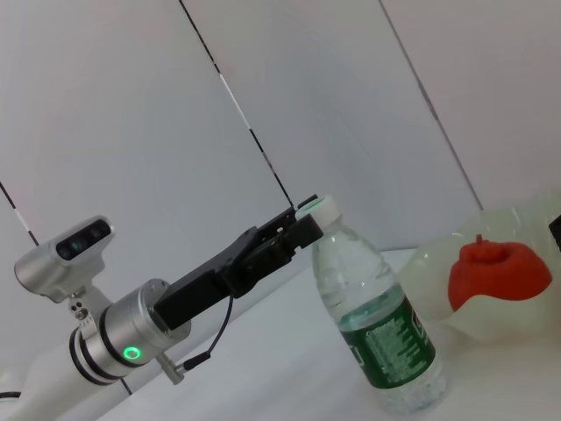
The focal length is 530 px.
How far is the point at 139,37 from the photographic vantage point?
0.888 meters

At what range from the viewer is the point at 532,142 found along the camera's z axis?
0.552 metres

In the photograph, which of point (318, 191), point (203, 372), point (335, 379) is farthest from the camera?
point (318, 191)

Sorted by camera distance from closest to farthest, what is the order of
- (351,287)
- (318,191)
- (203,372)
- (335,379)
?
(351,287), (335,379), (203,372), (318,191)

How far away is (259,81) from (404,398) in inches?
23.61

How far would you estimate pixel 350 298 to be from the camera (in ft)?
1.325

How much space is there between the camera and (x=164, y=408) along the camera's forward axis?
698 millimetres

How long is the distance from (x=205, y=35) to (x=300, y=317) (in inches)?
20.28

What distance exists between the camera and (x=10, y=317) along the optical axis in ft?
2.627

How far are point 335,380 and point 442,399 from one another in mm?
139

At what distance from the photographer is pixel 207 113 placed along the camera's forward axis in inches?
36.69

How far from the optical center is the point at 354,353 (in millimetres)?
423

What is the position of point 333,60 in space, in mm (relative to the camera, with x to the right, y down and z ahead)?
(64, -203, 716)

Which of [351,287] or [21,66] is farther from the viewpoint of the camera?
[21,66]

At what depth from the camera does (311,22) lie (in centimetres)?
71.2

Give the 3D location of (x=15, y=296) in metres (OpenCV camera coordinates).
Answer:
(-0.407, 0.126, 0.805)

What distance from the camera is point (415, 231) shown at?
76.2 centimetres

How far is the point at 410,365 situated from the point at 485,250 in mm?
136

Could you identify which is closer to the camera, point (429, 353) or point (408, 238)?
point (429, 353)

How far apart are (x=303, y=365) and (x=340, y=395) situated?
0.108 meters

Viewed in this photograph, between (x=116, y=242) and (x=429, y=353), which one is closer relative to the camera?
(x=429, y=353)

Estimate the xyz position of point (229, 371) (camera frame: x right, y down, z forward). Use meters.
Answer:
(-0.075, 0.210, 0.700)

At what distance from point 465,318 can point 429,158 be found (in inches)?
11.69
